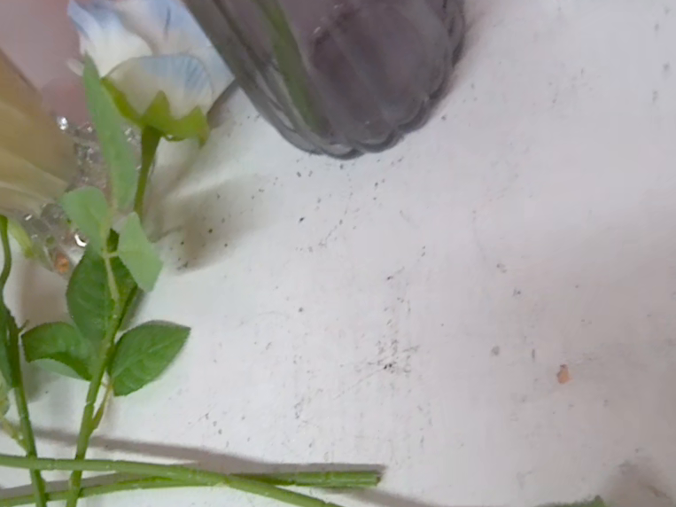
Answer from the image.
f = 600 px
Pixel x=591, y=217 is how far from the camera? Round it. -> 22 cm
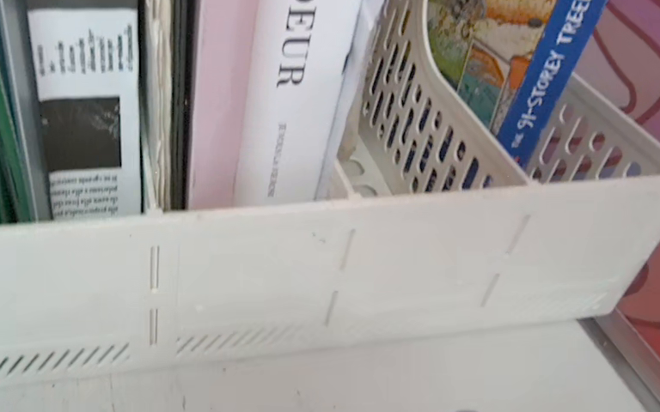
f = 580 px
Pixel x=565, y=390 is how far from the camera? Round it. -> 32 cm
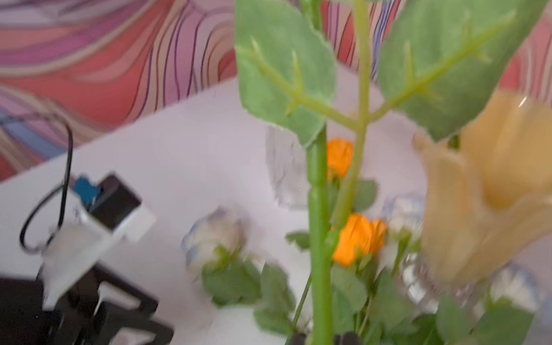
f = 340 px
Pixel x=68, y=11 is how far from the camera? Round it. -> 56 cm
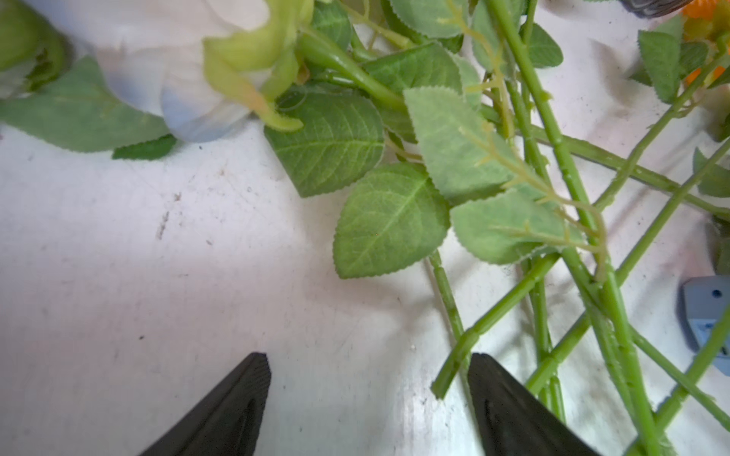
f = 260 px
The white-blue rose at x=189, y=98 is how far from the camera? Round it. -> 7 cm
